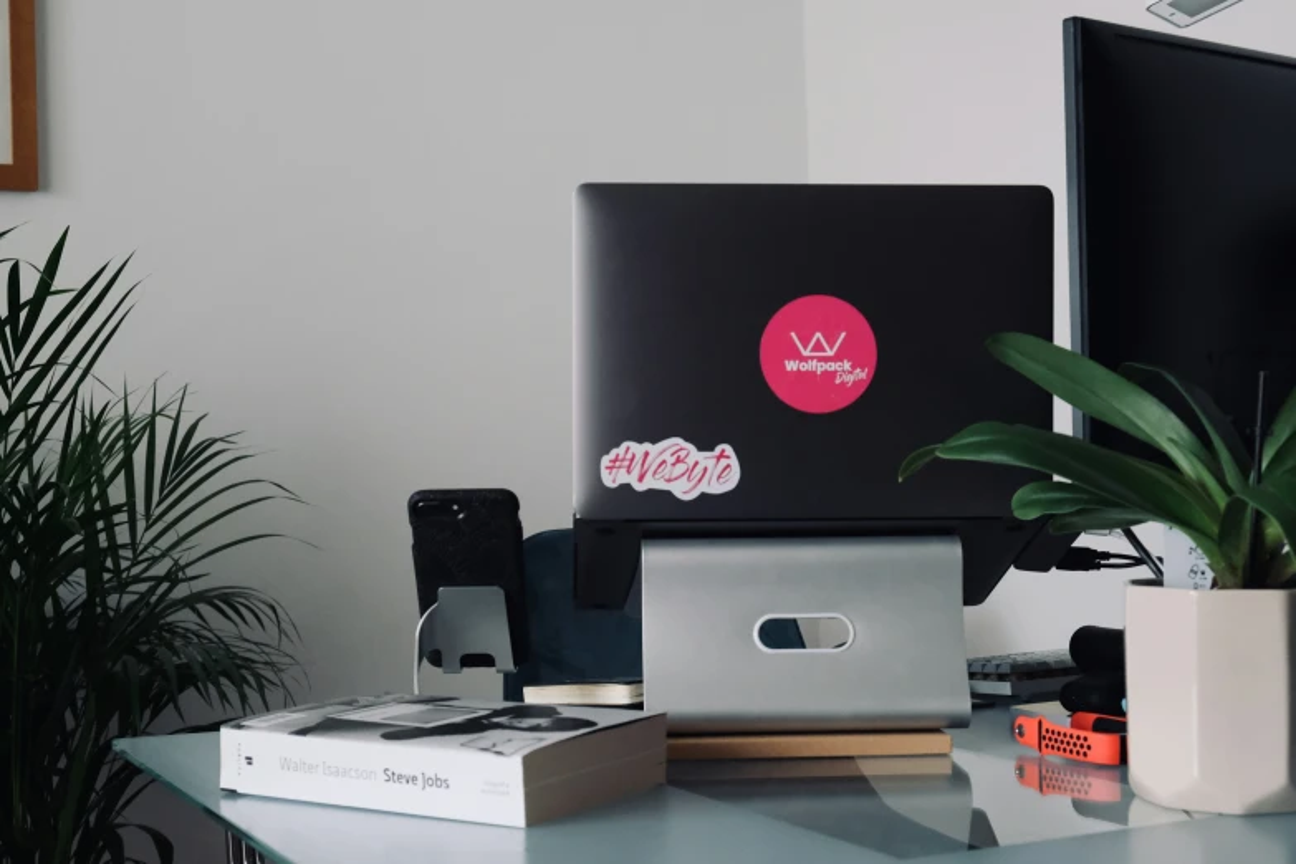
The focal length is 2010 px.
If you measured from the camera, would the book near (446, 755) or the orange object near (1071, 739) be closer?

book

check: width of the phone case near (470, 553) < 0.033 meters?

no

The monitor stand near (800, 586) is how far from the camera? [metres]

1.26

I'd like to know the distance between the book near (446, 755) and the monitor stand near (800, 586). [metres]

0.27

